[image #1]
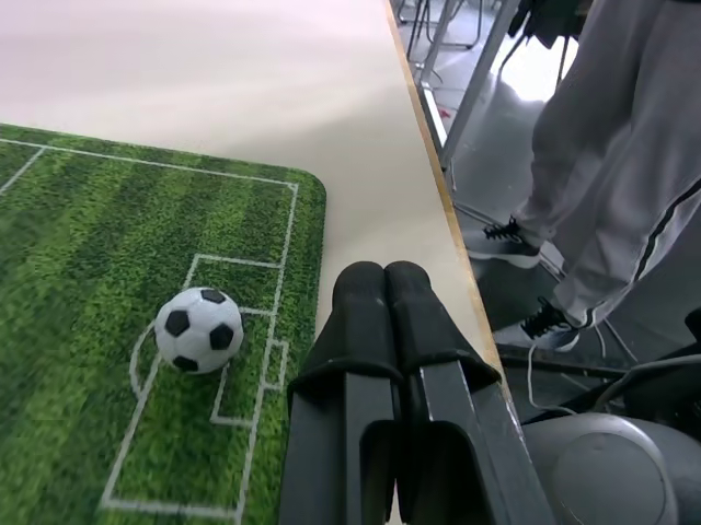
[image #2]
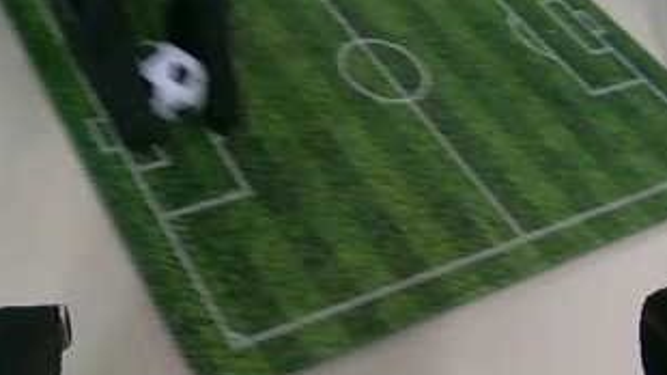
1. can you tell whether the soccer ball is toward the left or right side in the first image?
left
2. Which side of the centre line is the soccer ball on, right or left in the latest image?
left
